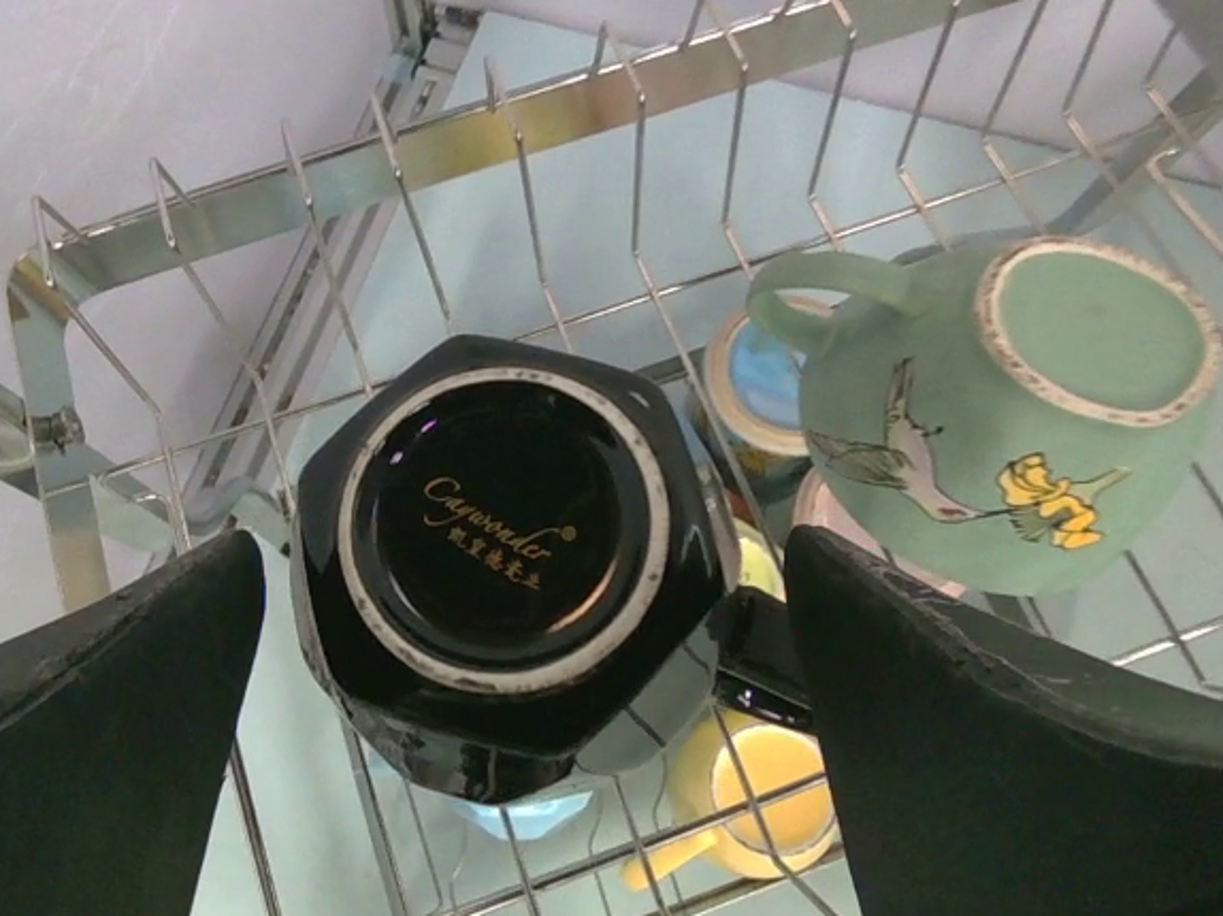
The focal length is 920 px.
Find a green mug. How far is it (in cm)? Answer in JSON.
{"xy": [1008, 380], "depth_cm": 18.8}
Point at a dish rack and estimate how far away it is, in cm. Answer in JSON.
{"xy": [712, 128], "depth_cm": 69.1}
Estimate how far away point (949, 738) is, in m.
0.09
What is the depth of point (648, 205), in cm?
66.9
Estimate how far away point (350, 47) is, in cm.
69.6
